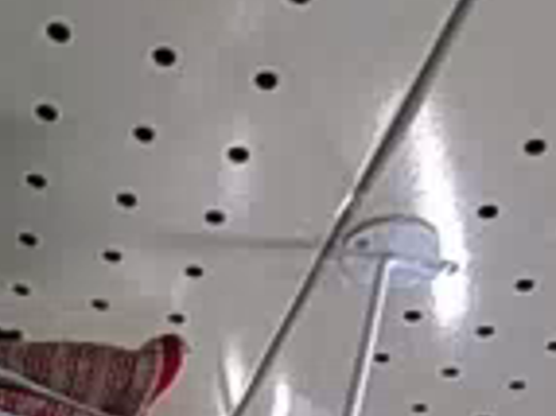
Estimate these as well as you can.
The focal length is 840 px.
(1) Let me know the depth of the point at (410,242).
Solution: 27.9 centimetres
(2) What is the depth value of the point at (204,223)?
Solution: 27.7 centimetres
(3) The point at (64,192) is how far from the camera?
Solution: 26.5 centimetres
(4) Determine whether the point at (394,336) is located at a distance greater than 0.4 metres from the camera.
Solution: no
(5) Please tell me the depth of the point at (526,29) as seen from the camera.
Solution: 22.3 centimetres
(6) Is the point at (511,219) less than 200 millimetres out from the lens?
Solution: no
